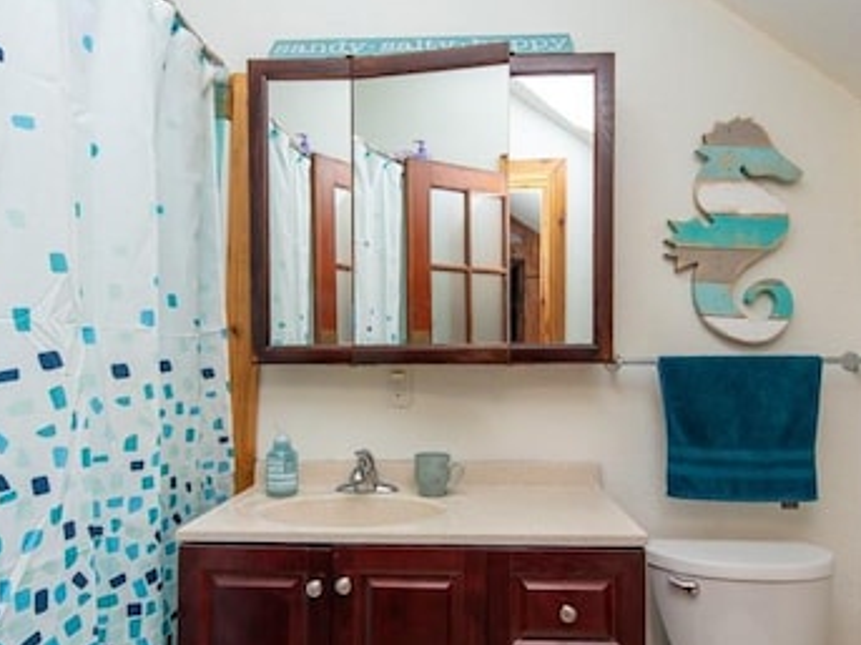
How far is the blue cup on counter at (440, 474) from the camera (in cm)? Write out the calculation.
Endpoints: (413, 474), (461, 474)
Real size ≈ 12.2 cm
Size in the image = 461 - 413 = 48 px
Focal length ≈ 610 px
Distance = focal length × real size / size in the image = 610 × 12.2 / 48 = 155.0 cm
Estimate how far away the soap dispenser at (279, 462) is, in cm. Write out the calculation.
Endpoints: (282, 434), (281, 498)
Real size ≈ 15.9 cm
Size in the image = √((282 - 281)² + (498 - 434)²) = 64 px
Distance = focal length × real size / size in the image = 610 × 15.9 / 64 = 151.5 cm
